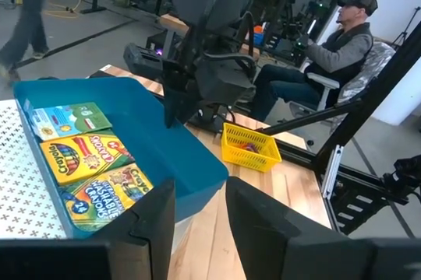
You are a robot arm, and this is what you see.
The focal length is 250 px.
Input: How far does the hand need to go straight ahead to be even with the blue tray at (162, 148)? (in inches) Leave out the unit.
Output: 10.3
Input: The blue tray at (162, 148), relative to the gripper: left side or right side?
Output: left
